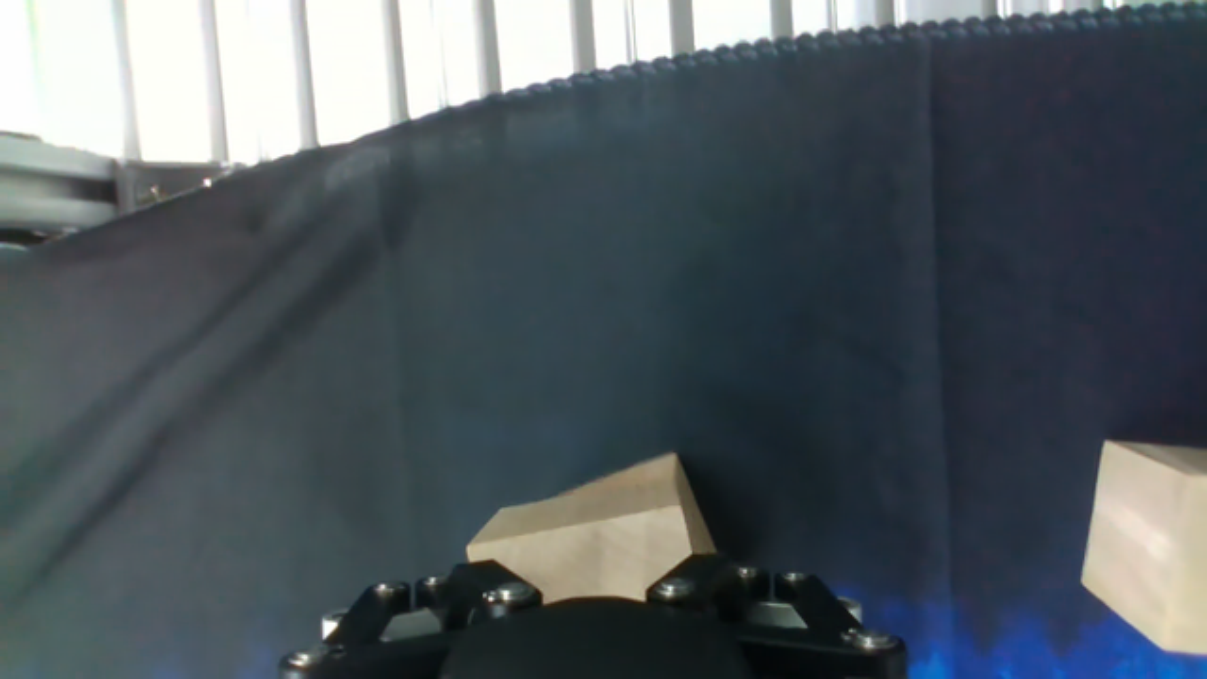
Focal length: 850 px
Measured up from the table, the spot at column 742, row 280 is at 0.000 m.
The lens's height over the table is 0.346 m.
